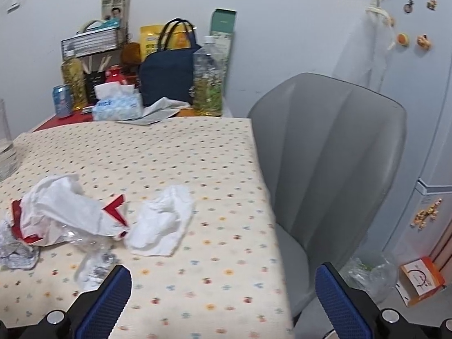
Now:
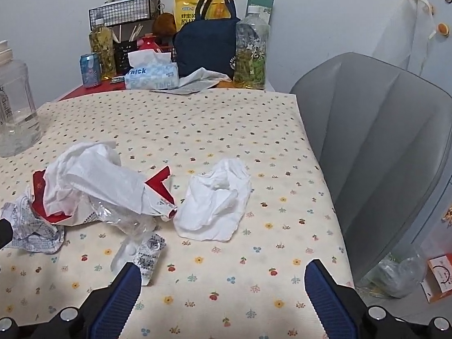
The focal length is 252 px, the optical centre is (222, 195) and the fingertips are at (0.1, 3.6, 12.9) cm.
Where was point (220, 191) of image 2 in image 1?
[164, 214]
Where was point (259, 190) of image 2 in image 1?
[202, 212]
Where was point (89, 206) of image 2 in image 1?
[58, 230]
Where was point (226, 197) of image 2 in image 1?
[166, 219]
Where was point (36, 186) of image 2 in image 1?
[15, 213]
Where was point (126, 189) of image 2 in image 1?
[85, 215]
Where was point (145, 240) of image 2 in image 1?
[100, 256]
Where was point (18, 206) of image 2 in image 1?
[0, 229]
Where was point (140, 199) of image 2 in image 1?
[97, 223]
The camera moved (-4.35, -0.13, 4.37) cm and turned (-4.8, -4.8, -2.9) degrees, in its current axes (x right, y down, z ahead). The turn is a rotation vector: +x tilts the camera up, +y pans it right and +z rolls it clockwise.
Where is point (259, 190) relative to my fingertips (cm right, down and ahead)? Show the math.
Match in image 1: (202, 212)
Lens distortion: small
With the camera's turn undone = (202, 212) rotated by (4.8, 4.8, 2.9) degrees = (223, 190)
Disparity in x = 223 − 259 = -36 px
Pixels from centre = 223 − 222 = 1 px
Depth = (focal length × move right − pixels from centre × move ahead) / disparity = (252 × (-4.35) − 1 × 4.37) / (-36) = (-1096.2 − 4.37) / (-36) = -1100.57 / (-36) = 30.6 cm
Right of the camera ≈ 4.6 cm
Down from the camera ≈ -0.5 cm
Offset = (right, down, depth) − fingertips = (4.6, -0.5, 30.6) − (0.1, 3.6, 12.9) = (4.5, -4.1, 17.7) cm
Between the fingers? no
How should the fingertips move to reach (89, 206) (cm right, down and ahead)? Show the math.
Match in image 1: (58, 230)
Lens distortion: too large to triangulate
Depth ≈ 23.3 cm
Right of the camera ≈ -13.6 cm
Down from the camera ≈ 1.2 cm
Offset = (right, down, depth) − fingertips = (-13.6, 1.2, 23.3) − (0.1, 3.6, 12.9) = (-13.7, -2.4, 10.4) cm
Between the fingers? no
